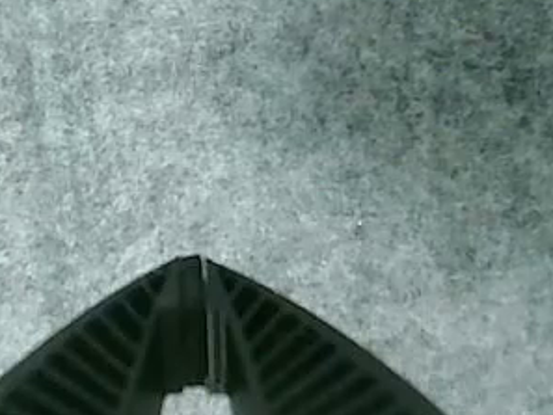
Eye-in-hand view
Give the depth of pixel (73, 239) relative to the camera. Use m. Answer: 0.180 m.
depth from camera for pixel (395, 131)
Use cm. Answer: About 17.0 cm.
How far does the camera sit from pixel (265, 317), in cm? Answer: Around 11.9 cm.
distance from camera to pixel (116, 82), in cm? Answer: The camera is 17.4 cm from pixel (116, 82).
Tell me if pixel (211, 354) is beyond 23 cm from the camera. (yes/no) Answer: no
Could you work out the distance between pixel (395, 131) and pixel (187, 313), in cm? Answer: About 6.8 cm, straight-line.
